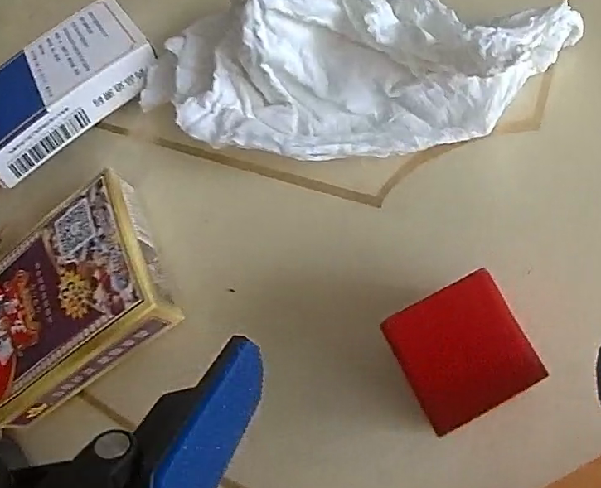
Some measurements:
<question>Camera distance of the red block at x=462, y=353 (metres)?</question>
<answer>0.107 m</answer>
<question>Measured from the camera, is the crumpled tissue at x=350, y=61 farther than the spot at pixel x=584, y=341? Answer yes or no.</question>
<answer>yes</answer>
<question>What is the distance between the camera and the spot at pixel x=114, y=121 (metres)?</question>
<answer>0.211 m</answer>
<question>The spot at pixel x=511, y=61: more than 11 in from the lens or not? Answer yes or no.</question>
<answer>no</answer>
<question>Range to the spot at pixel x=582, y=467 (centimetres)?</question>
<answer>11.4 cm</answer>
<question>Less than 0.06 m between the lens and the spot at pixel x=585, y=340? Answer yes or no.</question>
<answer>no</answer>
